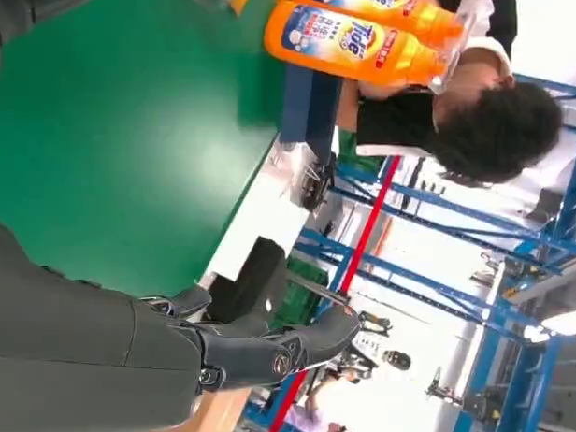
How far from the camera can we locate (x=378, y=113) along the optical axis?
1.100 metres

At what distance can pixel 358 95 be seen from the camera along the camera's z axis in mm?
1105

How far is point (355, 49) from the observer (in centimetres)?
60.8

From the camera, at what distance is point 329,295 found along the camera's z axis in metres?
2.428

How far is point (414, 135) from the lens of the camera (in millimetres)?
1081

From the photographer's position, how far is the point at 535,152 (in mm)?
780

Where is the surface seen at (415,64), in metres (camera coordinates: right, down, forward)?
(0.182, -0.218, 0.595)

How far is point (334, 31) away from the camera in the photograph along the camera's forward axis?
2.017 feet

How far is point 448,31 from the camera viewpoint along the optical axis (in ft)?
2.106

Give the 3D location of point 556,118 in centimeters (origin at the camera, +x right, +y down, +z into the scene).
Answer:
(49.0, -17.9, 76.9)

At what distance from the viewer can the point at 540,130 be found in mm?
762
